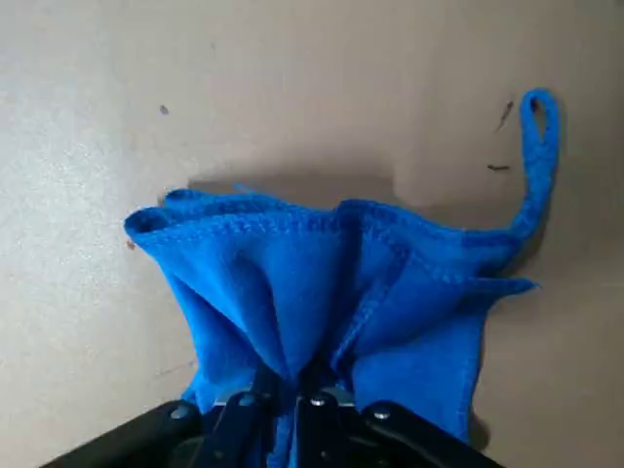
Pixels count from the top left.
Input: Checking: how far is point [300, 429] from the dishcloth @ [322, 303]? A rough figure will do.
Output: About 4 cm apart.
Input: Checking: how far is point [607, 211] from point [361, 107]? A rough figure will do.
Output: About 10 cm apart.
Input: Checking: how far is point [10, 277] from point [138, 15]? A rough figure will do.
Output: About 12 cm apart.
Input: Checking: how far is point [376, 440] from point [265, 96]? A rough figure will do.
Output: About 11 cm apart.
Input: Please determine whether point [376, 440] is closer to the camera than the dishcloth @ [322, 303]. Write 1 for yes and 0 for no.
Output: 1
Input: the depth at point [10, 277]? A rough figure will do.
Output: The camera is 16 cm from point [10, 277].
